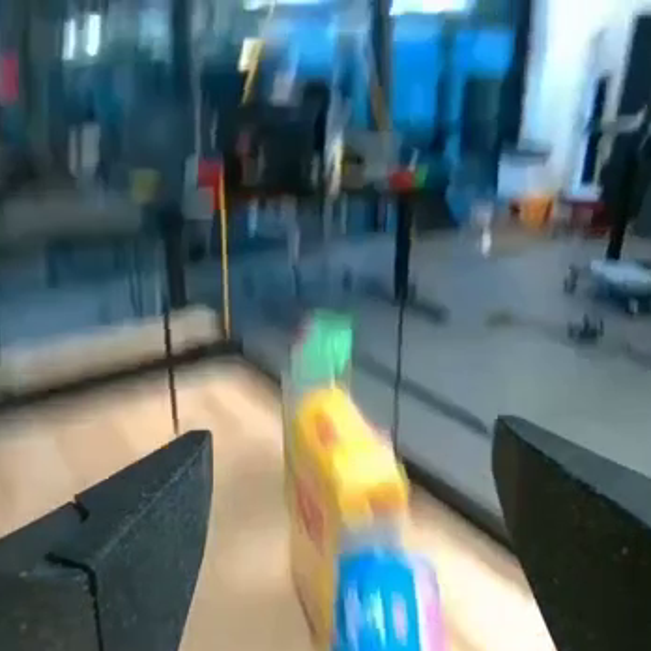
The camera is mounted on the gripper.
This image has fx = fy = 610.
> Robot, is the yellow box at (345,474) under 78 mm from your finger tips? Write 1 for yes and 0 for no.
0
